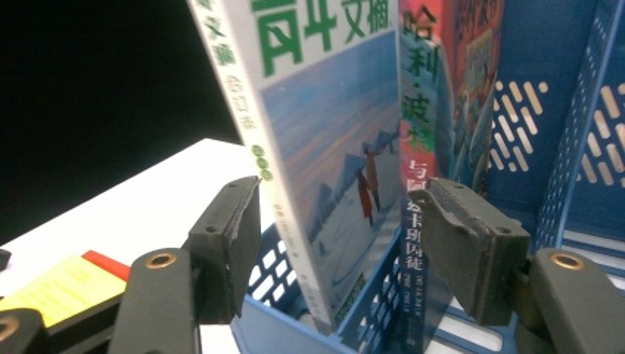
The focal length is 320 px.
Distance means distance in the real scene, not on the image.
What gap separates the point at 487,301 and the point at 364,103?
19.7 cm

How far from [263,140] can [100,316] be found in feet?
0.356

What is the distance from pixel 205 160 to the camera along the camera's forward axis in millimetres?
542

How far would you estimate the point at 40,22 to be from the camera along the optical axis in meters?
0.939

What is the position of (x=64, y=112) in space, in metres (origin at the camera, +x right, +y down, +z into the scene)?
(-0.790, -0.205, 1.013)

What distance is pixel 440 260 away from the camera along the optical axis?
91 millimetres

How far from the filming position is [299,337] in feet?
0.515

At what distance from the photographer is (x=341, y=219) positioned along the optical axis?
0.226 metres

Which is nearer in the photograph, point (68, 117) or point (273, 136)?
point (273, 136)

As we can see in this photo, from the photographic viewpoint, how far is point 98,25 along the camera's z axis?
1.056 metres

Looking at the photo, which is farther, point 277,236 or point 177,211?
point 177,211

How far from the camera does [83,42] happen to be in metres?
1.030

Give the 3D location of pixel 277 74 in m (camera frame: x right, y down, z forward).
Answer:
(-0.017, -0.053, 0.164)

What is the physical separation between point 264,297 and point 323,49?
6.93 inches

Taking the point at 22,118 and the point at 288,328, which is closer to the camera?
the point at 288,328

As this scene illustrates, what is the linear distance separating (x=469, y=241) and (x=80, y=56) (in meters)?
1.300

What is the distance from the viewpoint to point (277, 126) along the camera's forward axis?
164mm

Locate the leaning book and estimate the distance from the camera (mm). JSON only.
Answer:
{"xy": [325, 148], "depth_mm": 205}
